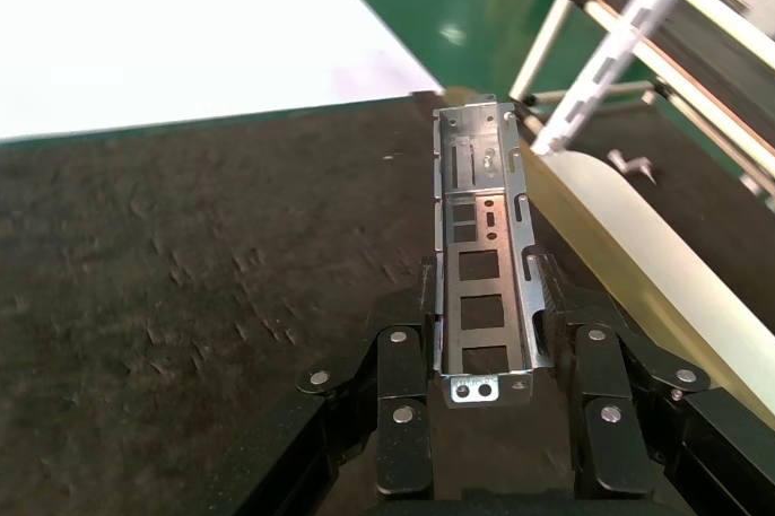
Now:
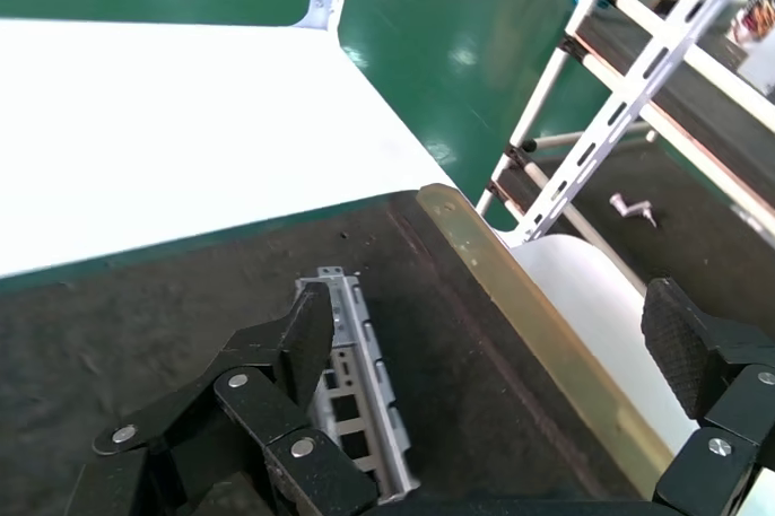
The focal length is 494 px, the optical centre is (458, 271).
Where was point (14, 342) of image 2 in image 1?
[63, 187]
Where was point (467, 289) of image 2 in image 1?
hidden
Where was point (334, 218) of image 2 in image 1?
[362, 109]
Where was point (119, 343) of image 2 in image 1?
[164, 197]
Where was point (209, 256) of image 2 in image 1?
[244, 131]
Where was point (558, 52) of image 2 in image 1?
[560, 1]
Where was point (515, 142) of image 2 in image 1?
[516, 96]
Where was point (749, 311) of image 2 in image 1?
[744, 265]
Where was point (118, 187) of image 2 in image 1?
[145, 72]
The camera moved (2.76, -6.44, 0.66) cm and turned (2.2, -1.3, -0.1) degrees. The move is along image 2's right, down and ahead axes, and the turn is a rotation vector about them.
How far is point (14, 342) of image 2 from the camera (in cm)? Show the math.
Same point in image 1: (63, 187)
Lens distortion: small
Without the rotation = (63, 187) rotated by (-2.2, 1.3, 0.1) degrees = (83, 207)
Disparity in y = 207 - 342 = -135 px
Pixels from centre = 207 - 271 = -64 px
Depth = (focal length * move down - pixels from centre * move ahead) / disparity = (494 * (-6.44) - (-64) * 0.66) / (-135) = (-3181.36 - (-42.24)) / (-135) = -3139.12 / (-135) = 23.3 cm
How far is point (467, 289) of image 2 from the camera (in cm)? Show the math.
Same point in image 1: hidden, so can't triangulate
Depth: about 34.2 cm
